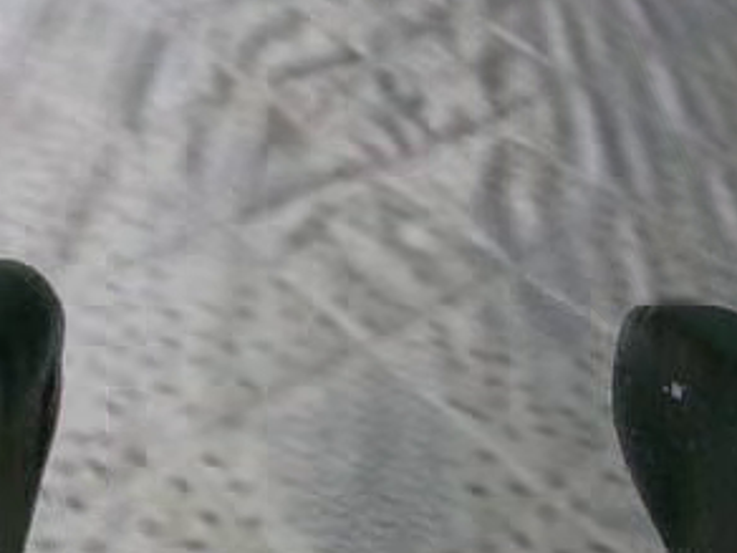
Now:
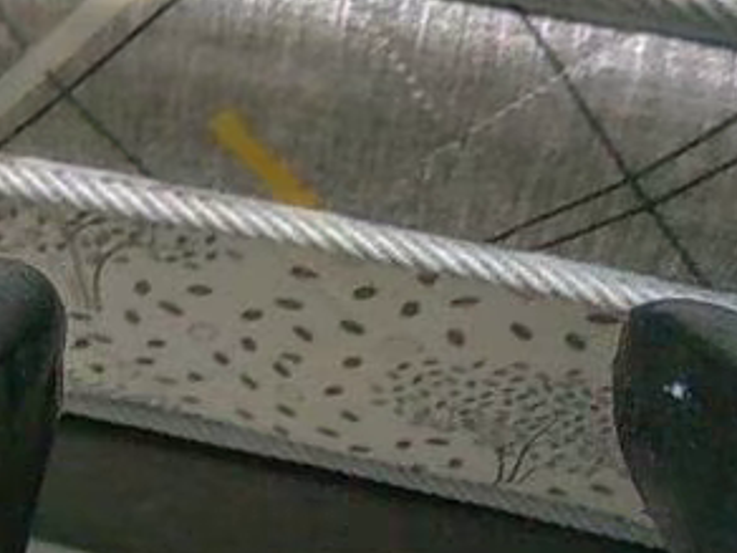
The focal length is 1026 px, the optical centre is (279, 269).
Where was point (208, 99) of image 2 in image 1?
out of view
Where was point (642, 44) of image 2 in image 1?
out of view
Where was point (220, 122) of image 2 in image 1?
out of view
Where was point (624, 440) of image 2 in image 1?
on the gripper
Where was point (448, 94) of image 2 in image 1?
out of view
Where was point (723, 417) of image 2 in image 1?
on the gripper
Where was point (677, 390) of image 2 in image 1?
on the gripper
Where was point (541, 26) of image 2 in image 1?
out of view
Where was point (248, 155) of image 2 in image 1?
out of view
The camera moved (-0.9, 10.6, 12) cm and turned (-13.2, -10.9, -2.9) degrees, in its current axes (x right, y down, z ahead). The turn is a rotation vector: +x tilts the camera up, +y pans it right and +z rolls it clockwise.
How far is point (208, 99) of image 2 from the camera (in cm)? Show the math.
Same point in image 1: out of view, so can't triangulate
Depth: about 25.5 cm
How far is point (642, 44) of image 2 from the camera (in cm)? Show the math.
Same point in image 1: out of view, so can't triangulate
Depth: about 22.9 cm
